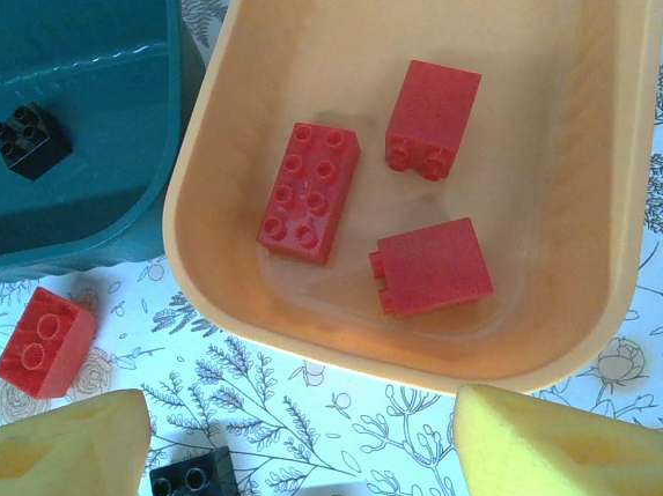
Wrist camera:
the orange tray distance from lens: 19 centimeters.
camera-to-stray red brick distance: 22 centimeters.
object width the stray red brick: 4 centimeters.
